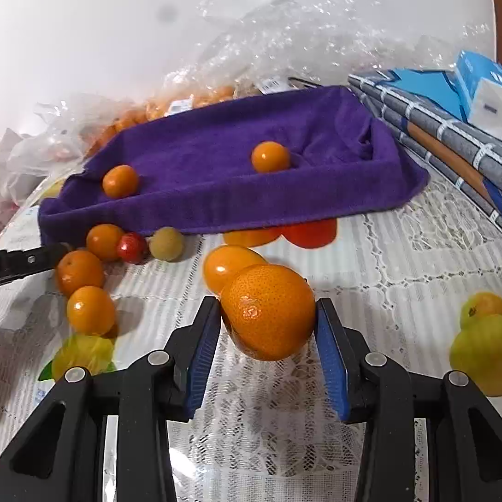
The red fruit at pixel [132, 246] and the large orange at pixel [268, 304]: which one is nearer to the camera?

the large orange

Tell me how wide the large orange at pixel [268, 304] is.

1.4 inches

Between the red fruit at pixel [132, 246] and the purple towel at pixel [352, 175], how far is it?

6.6 inches

